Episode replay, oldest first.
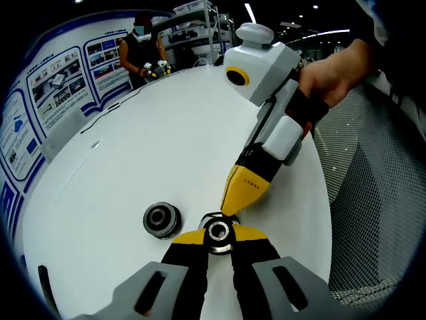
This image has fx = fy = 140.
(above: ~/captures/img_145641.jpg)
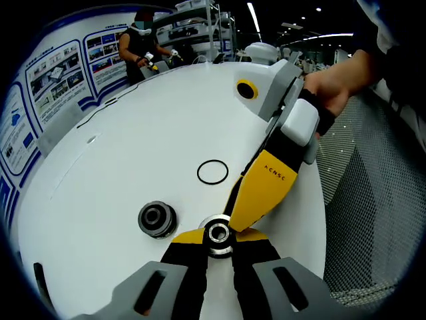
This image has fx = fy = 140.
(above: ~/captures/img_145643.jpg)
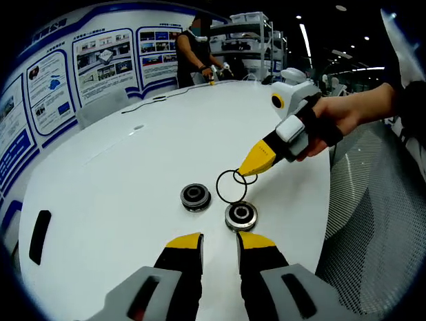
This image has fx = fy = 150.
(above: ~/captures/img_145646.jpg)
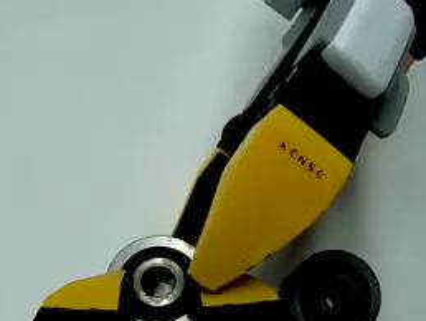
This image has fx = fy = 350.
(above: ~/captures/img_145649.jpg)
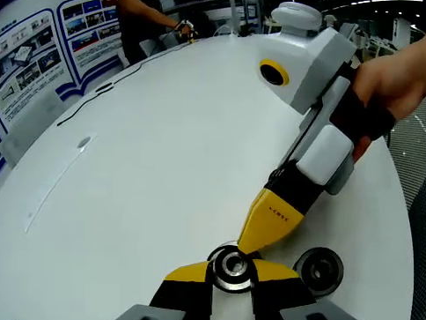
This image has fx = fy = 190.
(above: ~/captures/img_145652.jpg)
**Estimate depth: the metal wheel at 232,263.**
About 12.7 centimeters

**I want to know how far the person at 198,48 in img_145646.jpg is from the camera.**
About 117.4 centimeters

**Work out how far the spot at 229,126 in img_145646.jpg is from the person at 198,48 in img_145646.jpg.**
About 130.3 centimeters

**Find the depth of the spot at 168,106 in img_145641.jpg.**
About 42.9 centimeters

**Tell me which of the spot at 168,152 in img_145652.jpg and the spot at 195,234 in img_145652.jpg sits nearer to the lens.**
The spot at 195,234 in img_145652.jpg

